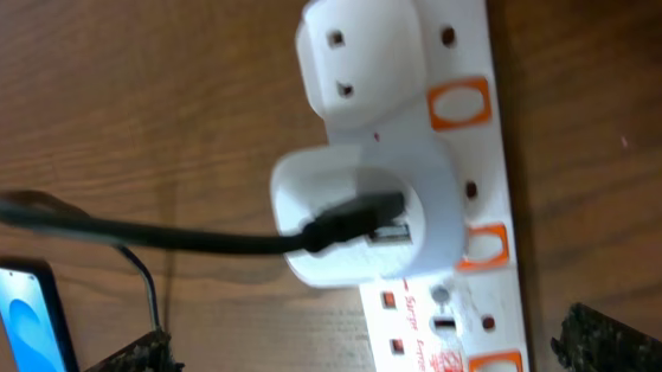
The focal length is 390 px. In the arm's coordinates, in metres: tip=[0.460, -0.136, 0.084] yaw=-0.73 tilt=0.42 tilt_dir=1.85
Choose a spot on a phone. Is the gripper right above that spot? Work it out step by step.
Phone: at (21, 282)
Where the gripper would land: (408, 267)
Gap right in the image ≈ -0.309 m
Gap up in the image ≈ -0.064 m
Image right, in the arm's axes = (cos(yaw), sin(yaw)) = (cos(-0.73), sin(-0.73)) = (0.745, -0.667)
Image up, in the arm's axes = (-sin(yaw), cos(yaw)) = (0.667, 0.745)
Move = gap right * image right + gap up * image up = -0.309 * (0.745, -0.667) + (-0.064) * (0.667, 0.745) = (-0.273, 0.158) m
Target = tip + move = (0.460, -0.136) + (-0.273, 0.158) = (0.187, 0.022) m
Length of the move = sqrt((-0.273)^2 + 0.158^2) = 0.315 m
Lined up (within 0.02 m)? 0.315 >= 0.02, so no
